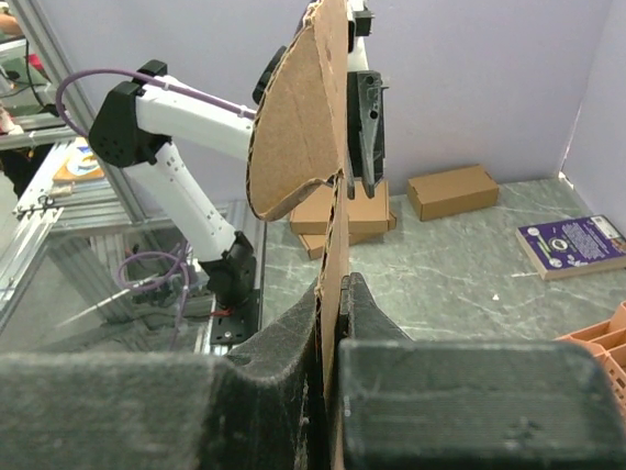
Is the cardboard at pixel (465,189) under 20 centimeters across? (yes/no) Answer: yes
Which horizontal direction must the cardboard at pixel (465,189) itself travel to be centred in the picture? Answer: left
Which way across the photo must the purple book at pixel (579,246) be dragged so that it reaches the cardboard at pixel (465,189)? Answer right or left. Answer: left
